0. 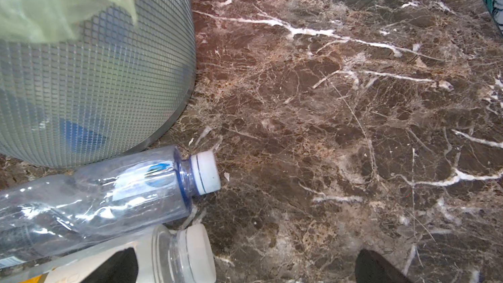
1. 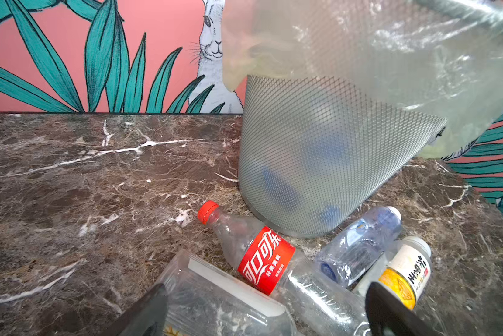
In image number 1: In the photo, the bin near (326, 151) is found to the right of the gripper.
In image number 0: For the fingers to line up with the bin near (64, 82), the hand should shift 9.6 cm left.
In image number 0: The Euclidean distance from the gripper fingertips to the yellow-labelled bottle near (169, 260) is 7.4 cm.
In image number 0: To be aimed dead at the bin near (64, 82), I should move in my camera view up.
